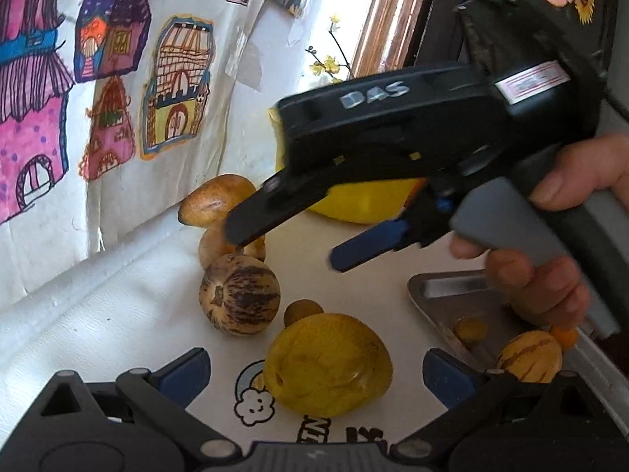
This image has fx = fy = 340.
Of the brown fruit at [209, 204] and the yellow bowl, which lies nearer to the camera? the brown fruit
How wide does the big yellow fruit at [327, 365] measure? 2.3 in
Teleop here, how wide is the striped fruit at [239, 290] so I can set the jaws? 1.9 in
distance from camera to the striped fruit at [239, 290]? 7.0 in
